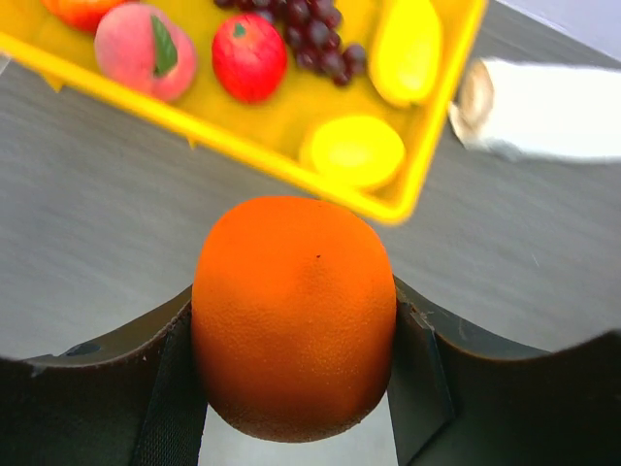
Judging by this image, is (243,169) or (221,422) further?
(243,169)

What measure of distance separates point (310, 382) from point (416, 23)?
339mm

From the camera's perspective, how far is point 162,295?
316 millimetres

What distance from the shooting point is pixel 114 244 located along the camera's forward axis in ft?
1.041

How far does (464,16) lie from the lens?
0.335 meters

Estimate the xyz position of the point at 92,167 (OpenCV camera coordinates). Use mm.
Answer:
(-189, -58, 326)

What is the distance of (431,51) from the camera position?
0.331 m

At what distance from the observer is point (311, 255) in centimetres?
10.0

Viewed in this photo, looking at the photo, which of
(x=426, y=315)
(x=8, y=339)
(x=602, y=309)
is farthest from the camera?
(x=602, y=309)

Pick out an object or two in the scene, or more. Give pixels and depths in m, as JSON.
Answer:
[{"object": "red apple", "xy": [249, 55], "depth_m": 0.303}, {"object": "rolled white cloth", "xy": [553, 107], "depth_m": 0.331}, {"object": "orange fruit", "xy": [294, 311], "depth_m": 0.094}, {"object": "yellow tray", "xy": [243, 150], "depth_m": 0.287}]

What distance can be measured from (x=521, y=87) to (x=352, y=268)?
12.34 inches

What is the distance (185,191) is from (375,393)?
0.907 feet

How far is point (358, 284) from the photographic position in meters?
0.100

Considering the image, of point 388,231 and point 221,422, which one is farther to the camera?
point 388,231

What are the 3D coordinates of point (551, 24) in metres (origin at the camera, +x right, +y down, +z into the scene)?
(0.266, -0.233, 0.418)

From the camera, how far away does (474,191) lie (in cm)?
37.6

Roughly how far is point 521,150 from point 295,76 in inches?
8.96

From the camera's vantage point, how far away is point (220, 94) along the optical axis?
0.352m
